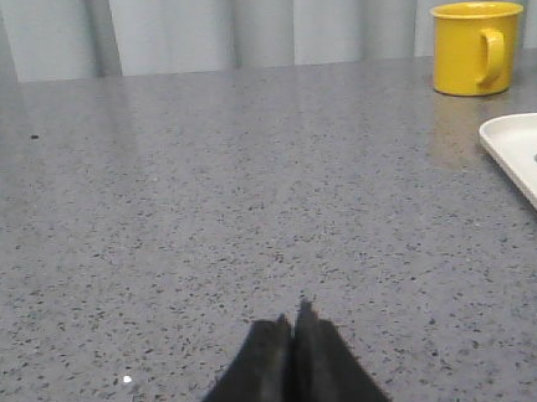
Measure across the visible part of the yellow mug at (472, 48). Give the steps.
Real span ≈ 6.6 cm
Edges: (435, 48), (515, 48)
Span in pixels = 515 - 435 = 80 px
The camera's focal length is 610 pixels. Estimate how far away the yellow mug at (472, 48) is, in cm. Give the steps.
Distance = focal length * real span / span in pixels = 610 * 6.6 / 80 = 50.3 cm
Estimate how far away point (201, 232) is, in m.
0.336
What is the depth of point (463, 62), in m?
0.528
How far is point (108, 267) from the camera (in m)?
0.307
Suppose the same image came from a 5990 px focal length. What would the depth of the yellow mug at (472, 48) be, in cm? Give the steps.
Distance = focal length * real span / span in pixels = 5990 * 6.6 / 80 = 494.2 cm
